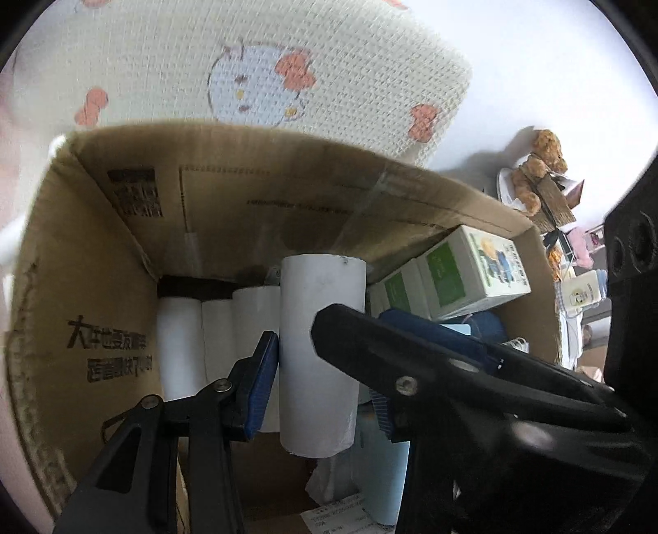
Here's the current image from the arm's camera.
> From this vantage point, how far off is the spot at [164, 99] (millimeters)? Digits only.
159
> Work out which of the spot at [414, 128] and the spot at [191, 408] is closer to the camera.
spot at [191, 408]
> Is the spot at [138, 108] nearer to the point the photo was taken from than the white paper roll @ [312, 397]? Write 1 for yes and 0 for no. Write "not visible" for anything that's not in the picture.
0
